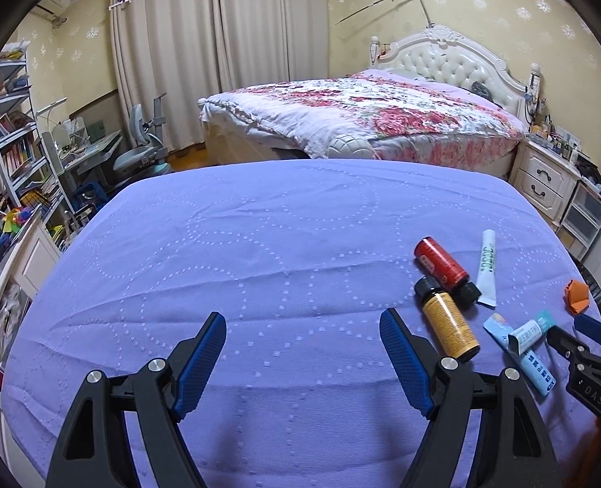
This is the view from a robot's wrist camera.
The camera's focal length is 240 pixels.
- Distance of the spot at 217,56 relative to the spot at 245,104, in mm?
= 1781
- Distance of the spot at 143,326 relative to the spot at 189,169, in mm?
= 2247
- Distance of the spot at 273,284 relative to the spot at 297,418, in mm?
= 105
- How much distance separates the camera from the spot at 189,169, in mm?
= 2059
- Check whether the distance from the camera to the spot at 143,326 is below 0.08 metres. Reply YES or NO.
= NO
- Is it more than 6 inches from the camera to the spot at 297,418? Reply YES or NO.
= NO
